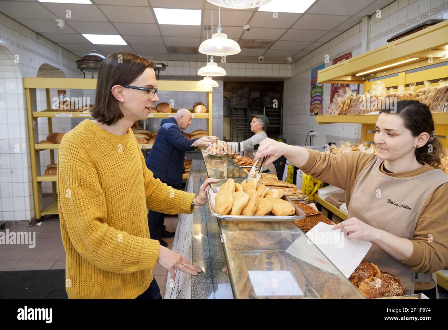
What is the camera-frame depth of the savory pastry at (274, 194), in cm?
148.4
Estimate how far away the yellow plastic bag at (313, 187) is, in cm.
375.2
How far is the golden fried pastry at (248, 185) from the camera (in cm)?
153.4
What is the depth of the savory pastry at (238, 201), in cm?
127.1
